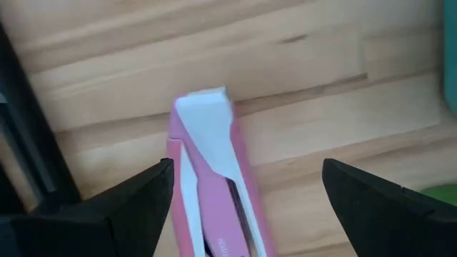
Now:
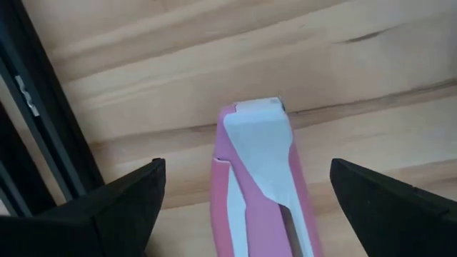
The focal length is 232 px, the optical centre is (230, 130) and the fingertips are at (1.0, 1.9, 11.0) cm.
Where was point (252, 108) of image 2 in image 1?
[200, 93]
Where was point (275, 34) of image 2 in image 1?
[222, 34]
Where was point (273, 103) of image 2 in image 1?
[217, 90]
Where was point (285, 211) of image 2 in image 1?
[231, 184]
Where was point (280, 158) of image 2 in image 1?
[223, 136]
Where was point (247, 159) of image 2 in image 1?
[197, 138]
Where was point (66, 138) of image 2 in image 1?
[31, 127]
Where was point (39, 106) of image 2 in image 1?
[5, 95]
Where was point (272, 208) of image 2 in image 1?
[220, 181]
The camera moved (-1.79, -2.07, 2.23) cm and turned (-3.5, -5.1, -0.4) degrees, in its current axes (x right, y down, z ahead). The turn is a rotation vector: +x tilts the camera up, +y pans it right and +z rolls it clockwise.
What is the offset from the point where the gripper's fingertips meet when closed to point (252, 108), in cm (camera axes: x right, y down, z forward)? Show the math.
Match in image 1: (200, 93)
Lens distortion: small
Corrected for the turn = (200, 93) rotated by (3.5, 5.1, 0.4) degrees = (221, 78)
Shift in x = 221 - 252 = -31 px
Pixels from centre = 221 - 230 = -9 px
Depth = (focal length * move right - pixels from centre * move ahead) / shift = (232 * (-1.79) - (-9) * 2.23) / (-31) = (-415.28 - (-20.07)) / (-31) = -395.21 / (-31) = 12.7 cm
Right of the camera = (x - centre x) * depth / focal length = (252 - 230) * 12.7 / 232 = 1.2 cm
Down from the camera = (y - centre y) * depth / focal length = (108 - 130) * 12.7 / 232 = -1.2 cm
Offset = (right, down, depth) - fingertips = (1.2, -1.2, 12.7) - (1.0, 1.9, 11.0) = (0.2, -3.1, 1.7) cm
Between the fingers? no
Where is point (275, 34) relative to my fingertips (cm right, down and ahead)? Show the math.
Match in image 1: (222, 34)
Lens distortion: small
Corrected for the turn = (222, 34) rotated by (3.5, 5.1, 0.4) degrees = (243, 17)
Shift in x = 243 - 275 = -32 px
Pixels from centre = 243 - 230 = 13 px
Depth = (focal length * move right - pixels from centre * move ahead) / shift = (232 * (-1.79) - 13 * 2.23) / (-32) = (-415.28 - 28.99) / (-32) = -444.27 / (-32) = 13.9 cm
Right of the camera = (x - centre x) * depth / focal length = (275 - 230) * 13.9 / 232 = 2.7 cm
Down from the camera = (y - centre y) * depth / focal length = (34 - 130) * 13.9 / 232 = -5.8 cm
Offset = (right, down, depth) - fingertips = (2.7, -5.8, 13.9) - (1.0, 1.9, 11.0) = (1.7, -7.7, 2.9) cm
Between the fingers? no
